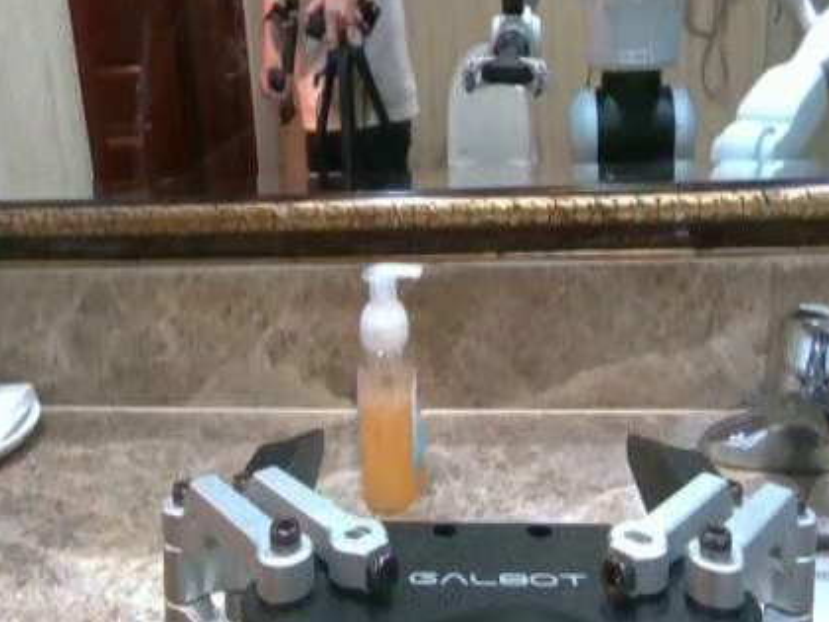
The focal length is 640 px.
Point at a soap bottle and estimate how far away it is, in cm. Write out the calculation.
Position in the image: (389, 437)
Opposite edges: (358, 390), (415, 389)
Size in pixels = √((415 − 358)² + (390 − 389)²) = 57 px
Actual size ≈ 4.7 cm
Distance = focal length × actual size / size in pixels = 640 × 4.7 / 57 = 52.8 cm
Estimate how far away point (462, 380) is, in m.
0.63
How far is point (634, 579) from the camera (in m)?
0.12
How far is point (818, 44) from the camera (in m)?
1.03
